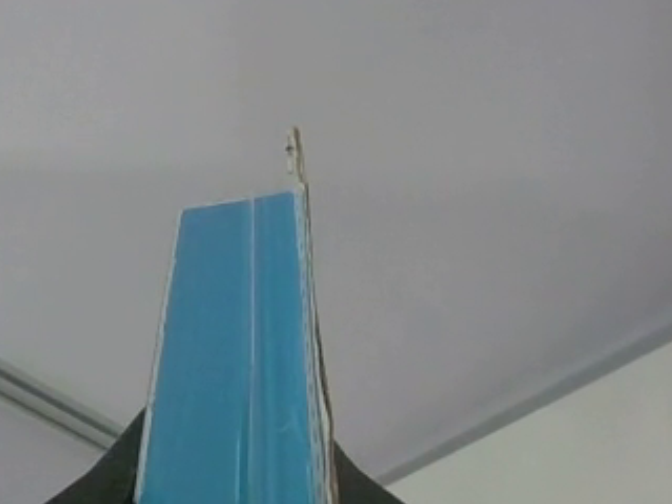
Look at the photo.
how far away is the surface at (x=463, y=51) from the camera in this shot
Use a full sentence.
From the lens, the surface at (x=463, y=51) is about 58.0 cm away.
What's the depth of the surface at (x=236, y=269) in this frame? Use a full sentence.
In this image, the depth of the surface at (x=236, y=269) is roughly 13.1 cm.
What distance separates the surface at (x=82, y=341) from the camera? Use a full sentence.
The distance between the lens and the surface at (x=82, y=341) is 85.9 cm.
